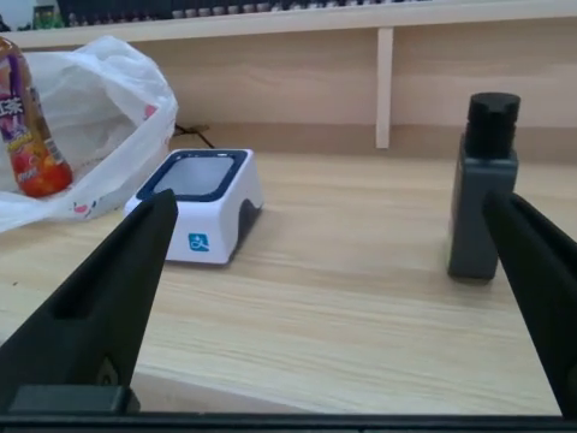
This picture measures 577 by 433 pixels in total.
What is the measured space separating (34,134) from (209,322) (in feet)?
1.217

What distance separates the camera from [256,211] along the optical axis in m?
0.418

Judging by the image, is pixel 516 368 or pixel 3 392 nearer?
pixel 3 392

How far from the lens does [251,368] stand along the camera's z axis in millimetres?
266

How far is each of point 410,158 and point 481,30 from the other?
20.0 centimetres

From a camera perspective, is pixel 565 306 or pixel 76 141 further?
pixel 76 141

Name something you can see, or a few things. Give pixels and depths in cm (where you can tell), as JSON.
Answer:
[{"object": "white barcode scanner", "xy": [203, 217], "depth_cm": 33.5}, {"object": "orange tea bottle", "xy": [11, 108], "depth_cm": 47.5}, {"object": "dark grey bottle", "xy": [485, 193]}, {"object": "open white shopping bag", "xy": [113, 96], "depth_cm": 56.4}]

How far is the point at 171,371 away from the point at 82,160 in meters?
0.468

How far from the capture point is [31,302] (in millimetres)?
349

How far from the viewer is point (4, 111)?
0.473 metres

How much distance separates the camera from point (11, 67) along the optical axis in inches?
18.23

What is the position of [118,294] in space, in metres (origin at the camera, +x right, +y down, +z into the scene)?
(-0.036, 0.016, 0.084)

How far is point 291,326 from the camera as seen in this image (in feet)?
0.955

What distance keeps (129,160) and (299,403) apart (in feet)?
1.148

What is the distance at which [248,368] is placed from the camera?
26.6cm

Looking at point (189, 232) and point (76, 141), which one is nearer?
point (189, 232)

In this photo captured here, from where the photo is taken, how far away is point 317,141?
1.960ft

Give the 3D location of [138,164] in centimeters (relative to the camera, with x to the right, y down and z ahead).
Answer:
(-17.9, -6.3, 48.0)
